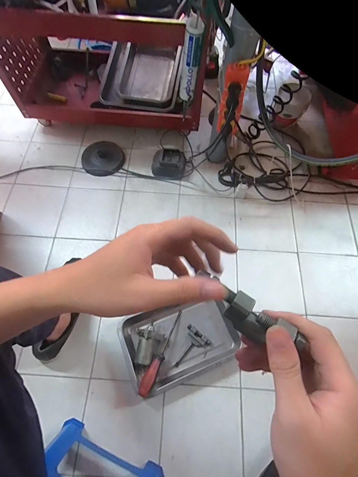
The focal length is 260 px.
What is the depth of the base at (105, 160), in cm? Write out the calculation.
Endpoints: (81, 158), (125, 158)
Real size ≈ 16.7 cm
Size in the image = 125 − 81 = 44 px
Distance = focal length × real size / size in the image = 260 × 16.7 / 44 = 98.7 cm
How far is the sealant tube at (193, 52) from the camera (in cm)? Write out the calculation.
Endpoints: (196, 14), (186, 102)
Real size ≈ 25.4 cm
Size in the image = √((196 − 186)² + (102 − 14)²) = 89 px
Distance = focal length × real size / size in the image = 260 × 25.4 / 89 = 74.2 cm
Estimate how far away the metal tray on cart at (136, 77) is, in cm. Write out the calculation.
Endpoints: (102, 77), (180, 77)
Real size ≈ 29.3 cm
Size in the image = 180 − 102 = 78 px
Distance = focal length × real size / size in the image = 260 × 29.3 / 78 = 97.7 cm
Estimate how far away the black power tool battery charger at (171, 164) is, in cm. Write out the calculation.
Endpoints: (151, 163), (186, 163)
Real size ≈ 12.8 cm
Size in the image = 186 − 151 = 35 px
Distance = focal length × real size / size in the image = 260 × 12.8 / 35 = 95.1 cm
